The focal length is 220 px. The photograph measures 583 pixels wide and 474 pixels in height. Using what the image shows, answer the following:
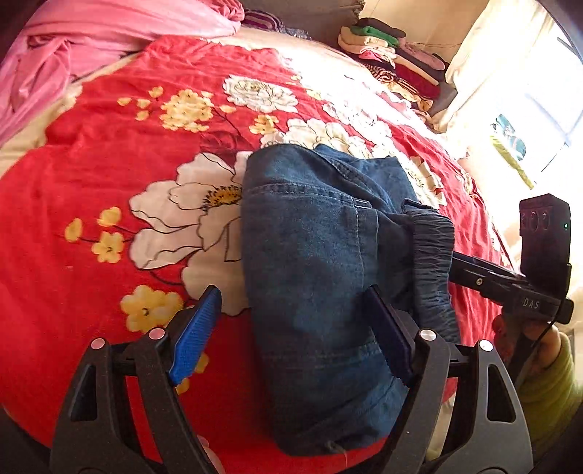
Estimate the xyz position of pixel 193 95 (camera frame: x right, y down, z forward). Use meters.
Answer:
(-0.120, -0.168, 0.220)

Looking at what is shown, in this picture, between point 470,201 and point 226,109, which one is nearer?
point 226,109

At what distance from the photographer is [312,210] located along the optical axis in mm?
123

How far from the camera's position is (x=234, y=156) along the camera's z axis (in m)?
0.187

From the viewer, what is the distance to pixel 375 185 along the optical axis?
0.163 metres

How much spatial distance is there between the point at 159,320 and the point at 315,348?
84 mm

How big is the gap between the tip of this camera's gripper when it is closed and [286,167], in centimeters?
7.7

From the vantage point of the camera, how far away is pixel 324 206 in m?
0.127

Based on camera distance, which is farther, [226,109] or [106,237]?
[226,109]

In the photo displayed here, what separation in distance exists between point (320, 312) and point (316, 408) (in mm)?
50

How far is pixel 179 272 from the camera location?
0.383 ft

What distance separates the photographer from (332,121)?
292 mm

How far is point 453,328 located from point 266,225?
0.132m

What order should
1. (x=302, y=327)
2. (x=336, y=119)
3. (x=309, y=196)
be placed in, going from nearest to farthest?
(x=302, y=327), (x=309, y=196), (x=336, y=119)

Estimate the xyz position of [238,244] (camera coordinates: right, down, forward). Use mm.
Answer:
(-33, 7, 141)

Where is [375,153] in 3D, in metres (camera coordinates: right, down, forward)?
(0.121, -0.115, 0.294)

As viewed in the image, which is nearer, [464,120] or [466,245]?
[466,245]

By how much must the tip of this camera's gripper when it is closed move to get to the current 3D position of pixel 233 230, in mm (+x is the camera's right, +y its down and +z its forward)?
(-38, -36, 14)

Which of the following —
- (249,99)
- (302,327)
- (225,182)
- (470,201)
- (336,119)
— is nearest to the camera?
(302,327)

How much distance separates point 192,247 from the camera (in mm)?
128

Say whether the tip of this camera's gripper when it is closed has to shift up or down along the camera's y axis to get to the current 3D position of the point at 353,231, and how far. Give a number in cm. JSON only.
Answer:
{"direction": "up", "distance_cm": 3.6}

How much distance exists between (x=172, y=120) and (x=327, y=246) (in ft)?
0.676

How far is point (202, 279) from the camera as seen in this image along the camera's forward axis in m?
0.121

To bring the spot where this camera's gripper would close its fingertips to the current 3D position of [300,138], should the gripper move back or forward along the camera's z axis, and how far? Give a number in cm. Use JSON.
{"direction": "forward", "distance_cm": 10.7}

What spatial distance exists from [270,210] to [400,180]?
16.2 cm

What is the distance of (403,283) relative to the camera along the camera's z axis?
0.124 m
